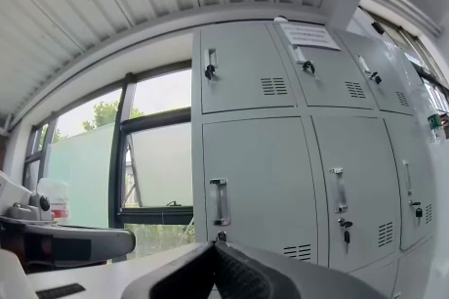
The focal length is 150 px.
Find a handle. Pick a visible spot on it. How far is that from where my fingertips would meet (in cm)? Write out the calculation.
Where the fingertips would meet: pixel (207, 237), depth ≈ 10.7 cm
Handle: pixel (221, 194), depth ≈ 33.3 cm
Forward = object depth − fingertip depth = 33.3 − 10.7 = 22.6 cm
Right of the fingertips ≈ 1.6 cm
Down from the fingertips ≈ 0.9 cm
Distance = √(forward² + right² + down²) = √(22.6² + 1.6² + 0.9²) = 22.7 cm
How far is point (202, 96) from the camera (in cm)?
39.0
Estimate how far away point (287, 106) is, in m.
0.354
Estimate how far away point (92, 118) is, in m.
1.456
